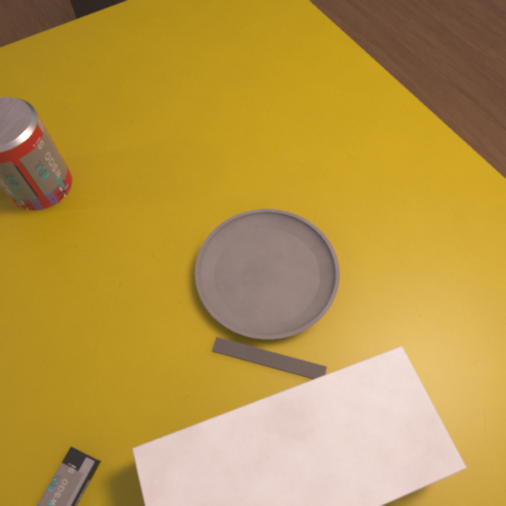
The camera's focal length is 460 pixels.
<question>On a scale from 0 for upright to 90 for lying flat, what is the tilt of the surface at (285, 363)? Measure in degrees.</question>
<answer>90 degrees</answer>
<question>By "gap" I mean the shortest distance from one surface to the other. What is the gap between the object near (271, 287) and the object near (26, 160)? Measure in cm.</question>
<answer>18.0 centimetres</answer>
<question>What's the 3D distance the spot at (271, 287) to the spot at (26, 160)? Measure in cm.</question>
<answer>28.3 centimetres</answer>
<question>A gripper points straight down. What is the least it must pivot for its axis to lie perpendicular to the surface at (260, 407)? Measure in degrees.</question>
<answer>0 degrees</answer>
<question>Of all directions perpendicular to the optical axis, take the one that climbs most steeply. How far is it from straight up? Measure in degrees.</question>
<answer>62 degrees</answer>
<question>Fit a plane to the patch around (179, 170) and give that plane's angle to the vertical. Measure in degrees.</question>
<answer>90 degrees</answer>
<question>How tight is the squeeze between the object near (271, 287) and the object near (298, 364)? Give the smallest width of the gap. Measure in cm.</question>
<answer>1.0 centimetres</answer>
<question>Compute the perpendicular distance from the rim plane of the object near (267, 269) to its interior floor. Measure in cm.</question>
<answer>1.1 centimetres</answer>
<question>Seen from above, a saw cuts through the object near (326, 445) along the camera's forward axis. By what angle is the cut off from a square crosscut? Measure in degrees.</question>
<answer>20 degrees</answer>
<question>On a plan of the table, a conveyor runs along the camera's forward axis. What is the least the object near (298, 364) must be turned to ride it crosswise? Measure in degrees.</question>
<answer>15 degrees</answer>
